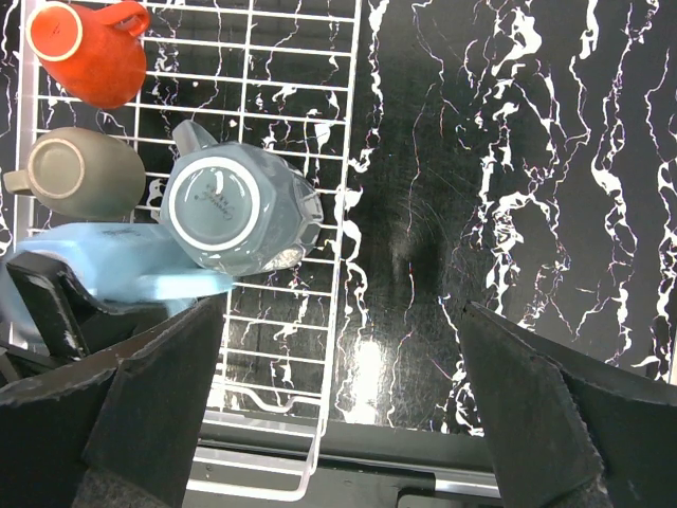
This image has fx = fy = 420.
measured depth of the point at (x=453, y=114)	13.8 in
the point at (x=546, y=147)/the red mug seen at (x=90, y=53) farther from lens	the point at (x=546, y=147)
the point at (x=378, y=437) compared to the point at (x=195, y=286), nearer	the point at (x=195, y=286)
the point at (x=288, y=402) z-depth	14.0 in
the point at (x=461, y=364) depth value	14.2 in
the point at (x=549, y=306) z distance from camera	13.9 in
